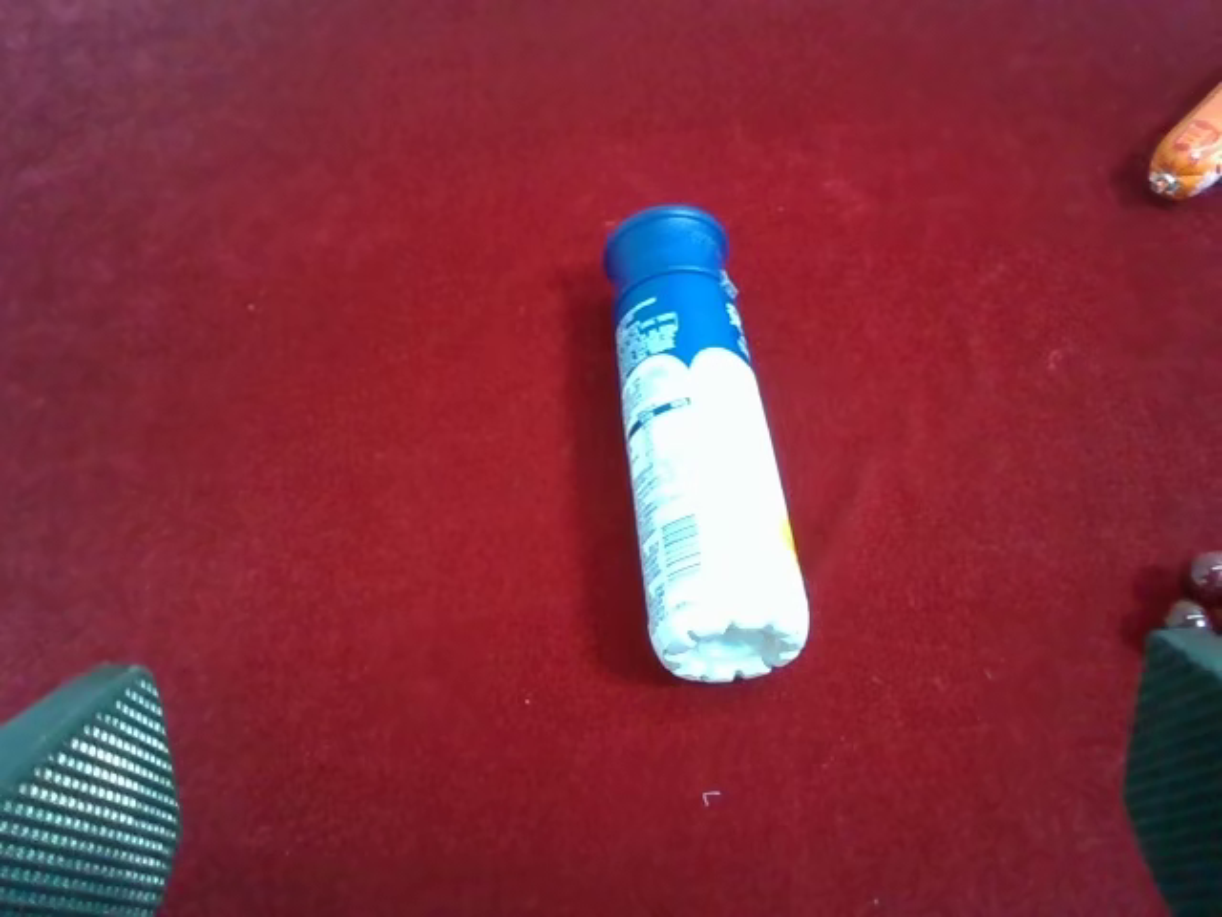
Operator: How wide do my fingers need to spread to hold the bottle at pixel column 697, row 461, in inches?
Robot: 1.9 inches
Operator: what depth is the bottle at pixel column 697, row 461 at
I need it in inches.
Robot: 14.7 inches
